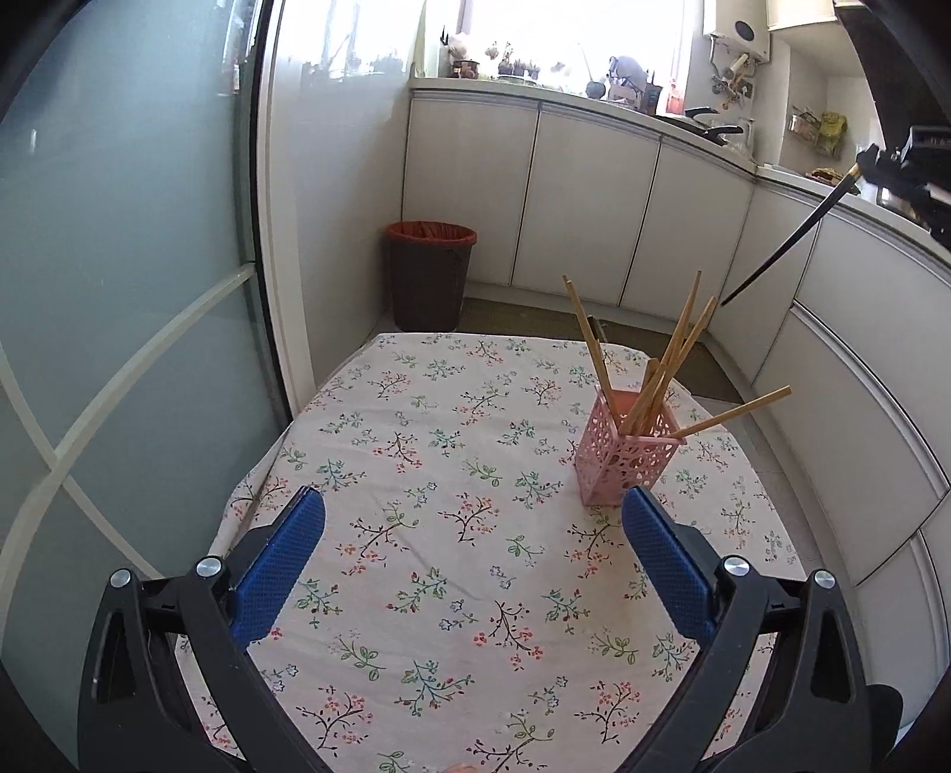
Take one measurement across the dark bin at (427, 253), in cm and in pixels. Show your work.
Physical size ≈ 21.1 cm
Edges: (390, 276), (465, 276)
Size in pixels = 465 - 390 = 75 px
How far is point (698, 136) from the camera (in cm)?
80.7
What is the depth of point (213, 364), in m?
0.260
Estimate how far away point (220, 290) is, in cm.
24.7
